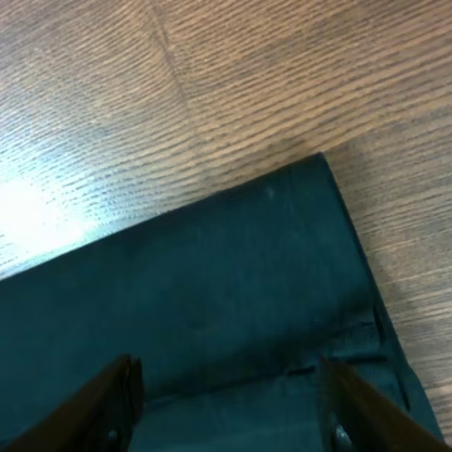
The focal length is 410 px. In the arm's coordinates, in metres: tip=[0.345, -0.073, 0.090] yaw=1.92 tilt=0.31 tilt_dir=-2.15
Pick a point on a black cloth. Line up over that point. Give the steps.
Black cloth: pixel (225, 290)
Going straight down, the gripper lands at: (269, 261)
Gap right in the image ≈ -0.022 m
Gap up in the image ≈ -0.016 m
Image right, in the arm's axes = (cos(yaw), sin(yaw)) = (cos(1.92), sin(1.92)) = (-0.342, 0.940)
Image up, in the arm's axes = (-sin(yaw), cos(yaw)) = (-0.940, -0.342)
Move = gap right × image right + gap up × image up = -0.022 × (-0.342, 0.940) + (-0.016) × (-0.940, -0.342) = (0.023, -0.015) m
Target = tip + move = (0.345, -0.073) + (0.023, -0.015) = (0.368, -0.088) m
Length of the move = √(0.023² + (-0.015)²) = 0.027 m
Lined up already (within 0.02 m)? 0.027 ≥ 0.02, so no
